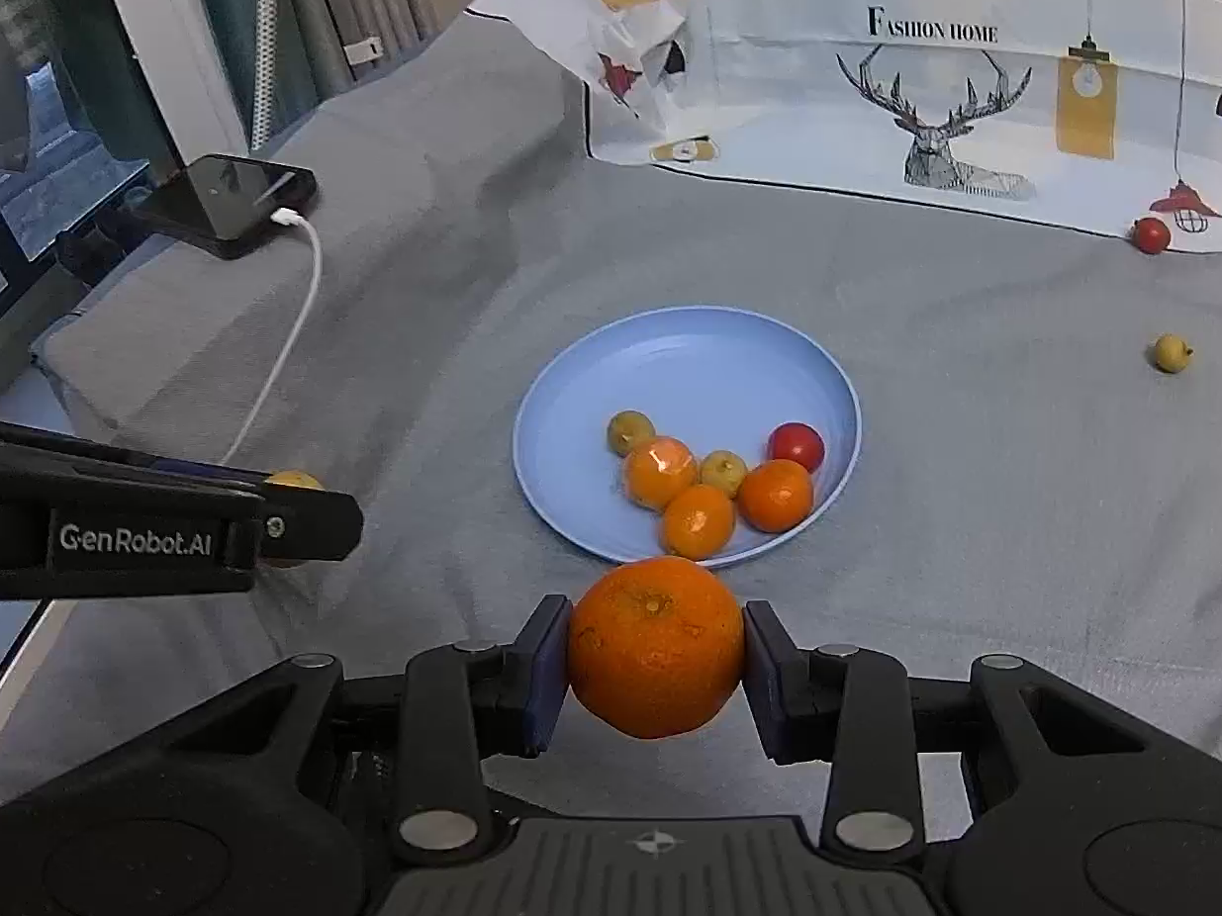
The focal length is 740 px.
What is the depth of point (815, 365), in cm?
43.6
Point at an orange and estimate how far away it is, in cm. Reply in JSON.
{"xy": [656, 644], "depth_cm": 12.1}
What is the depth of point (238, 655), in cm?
31.9
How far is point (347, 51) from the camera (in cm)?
80.2
